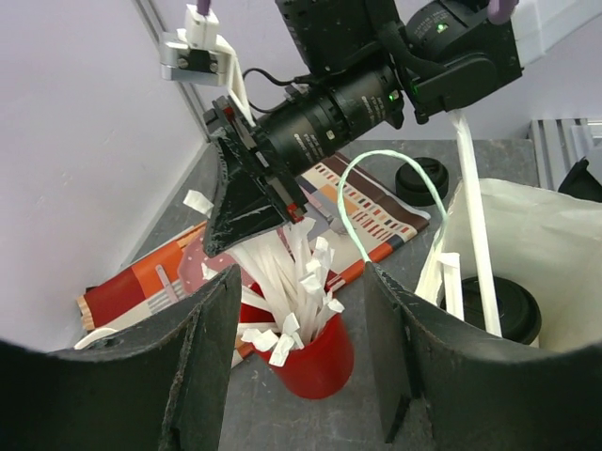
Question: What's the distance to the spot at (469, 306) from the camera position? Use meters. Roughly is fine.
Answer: approx. 0.35m

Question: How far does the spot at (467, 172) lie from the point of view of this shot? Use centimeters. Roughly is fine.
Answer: approx. 29cm

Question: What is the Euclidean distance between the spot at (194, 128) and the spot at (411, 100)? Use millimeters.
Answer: approx. 744mm

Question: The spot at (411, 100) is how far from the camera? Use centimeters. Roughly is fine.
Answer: approx. 27cm

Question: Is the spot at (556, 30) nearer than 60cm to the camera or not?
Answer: yes

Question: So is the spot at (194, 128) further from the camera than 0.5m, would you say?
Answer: yes

